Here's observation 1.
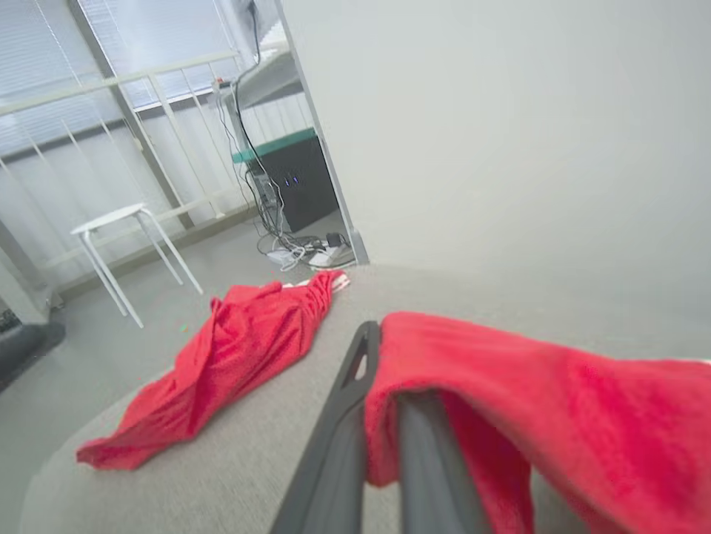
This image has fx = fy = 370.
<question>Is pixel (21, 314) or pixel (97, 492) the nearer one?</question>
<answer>Pixel (97, 492), by the look of it.</answer>
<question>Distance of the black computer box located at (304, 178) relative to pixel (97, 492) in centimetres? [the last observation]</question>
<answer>Looks like 204 cm.</answer>
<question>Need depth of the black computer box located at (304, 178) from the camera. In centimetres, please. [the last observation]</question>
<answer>Roughly 221 cm.</answer>
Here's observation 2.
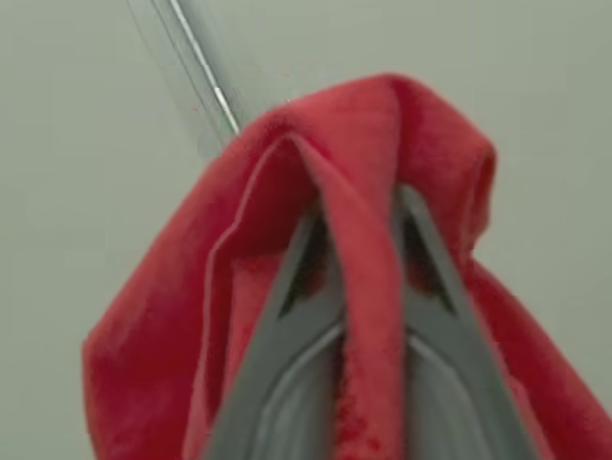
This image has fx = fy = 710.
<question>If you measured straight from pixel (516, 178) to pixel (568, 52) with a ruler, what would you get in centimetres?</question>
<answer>13 cm</answer>
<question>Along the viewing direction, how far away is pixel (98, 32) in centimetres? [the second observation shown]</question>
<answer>Depth: 53 cm.</answer>
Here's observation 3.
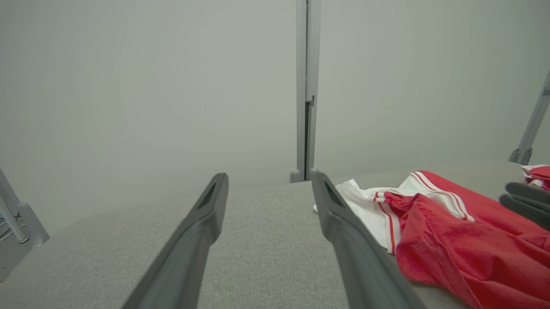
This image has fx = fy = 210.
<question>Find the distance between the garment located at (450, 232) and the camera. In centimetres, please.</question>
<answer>22 cm.</answer>
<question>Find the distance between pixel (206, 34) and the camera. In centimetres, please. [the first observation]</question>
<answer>Somewhere near 270 cm.</answer>
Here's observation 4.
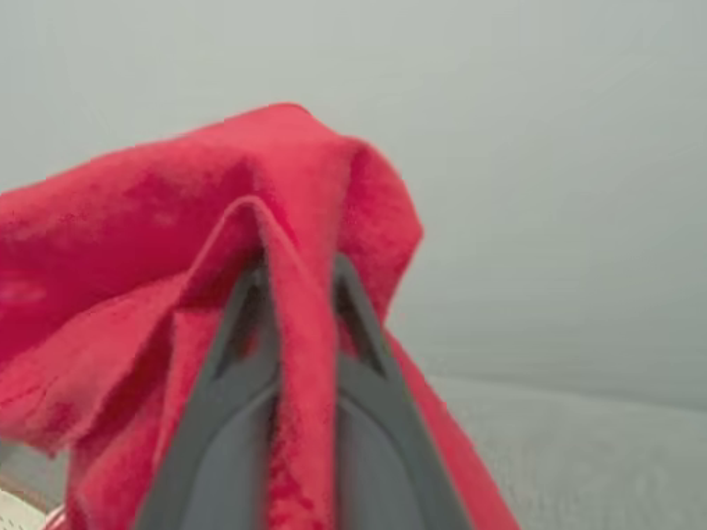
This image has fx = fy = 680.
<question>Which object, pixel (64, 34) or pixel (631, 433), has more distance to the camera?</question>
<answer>Pixel (64, 34) sits farther back.</answer>
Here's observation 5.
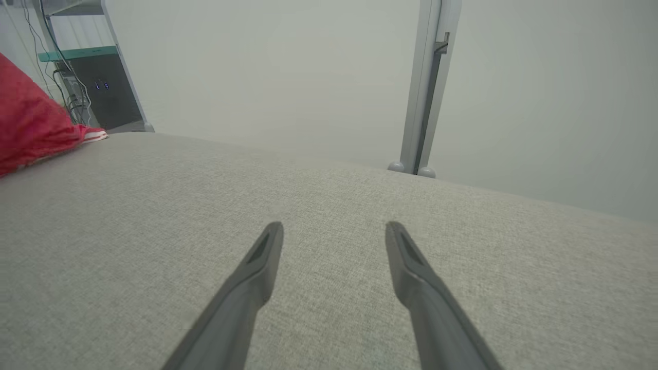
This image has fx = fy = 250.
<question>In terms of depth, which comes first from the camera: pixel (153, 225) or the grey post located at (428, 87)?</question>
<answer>The nearer one is pixel (153, 225).</answer>
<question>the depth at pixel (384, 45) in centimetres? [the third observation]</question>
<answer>Pixel (384, 45) sits about 64 cm away.</answer>
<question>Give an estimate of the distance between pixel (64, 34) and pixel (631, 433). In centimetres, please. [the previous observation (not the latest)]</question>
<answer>Around 57 cm.</answer>
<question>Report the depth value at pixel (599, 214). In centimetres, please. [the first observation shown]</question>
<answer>I'd say 55 cm.</answer>
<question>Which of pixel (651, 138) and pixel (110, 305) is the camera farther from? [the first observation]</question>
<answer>Pixel (110, 305) is further away.</answer>
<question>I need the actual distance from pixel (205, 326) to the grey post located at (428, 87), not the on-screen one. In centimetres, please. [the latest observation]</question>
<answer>57 cm or so.</answer>
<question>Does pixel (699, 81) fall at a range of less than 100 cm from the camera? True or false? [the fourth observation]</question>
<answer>True.</answer>
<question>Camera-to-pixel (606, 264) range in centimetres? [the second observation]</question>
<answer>Its depth is about 61 cm.</answer>
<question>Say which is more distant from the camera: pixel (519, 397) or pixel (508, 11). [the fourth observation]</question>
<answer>Pixel (508, 11), I'd say.</answer>
